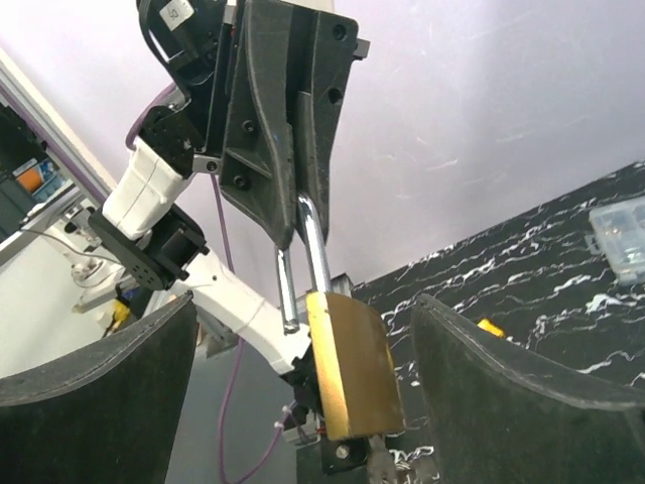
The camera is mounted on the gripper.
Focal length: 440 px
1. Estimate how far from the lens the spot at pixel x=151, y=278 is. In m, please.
0.54
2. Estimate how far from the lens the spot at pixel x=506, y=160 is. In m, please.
0.81
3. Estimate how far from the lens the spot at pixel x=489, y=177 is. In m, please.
0.83
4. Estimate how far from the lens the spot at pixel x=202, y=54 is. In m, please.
0.29
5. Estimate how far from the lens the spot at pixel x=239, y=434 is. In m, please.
0.74
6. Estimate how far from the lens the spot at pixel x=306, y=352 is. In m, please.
0.58
